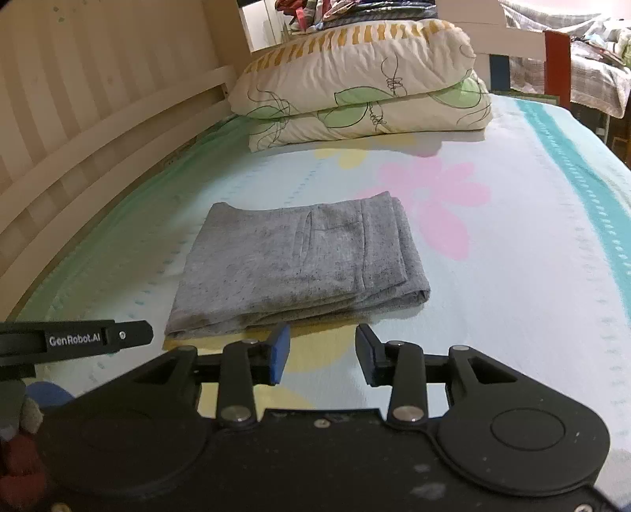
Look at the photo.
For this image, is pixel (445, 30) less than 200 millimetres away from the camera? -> No.
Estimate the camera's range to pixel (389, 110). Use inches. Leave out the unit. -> 24.6
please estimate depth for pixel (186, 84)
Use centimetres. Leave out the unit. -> 89.9
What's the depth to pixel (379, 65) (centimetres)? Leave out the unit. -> 54.8
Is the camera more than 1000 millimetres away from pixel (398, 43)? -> No.
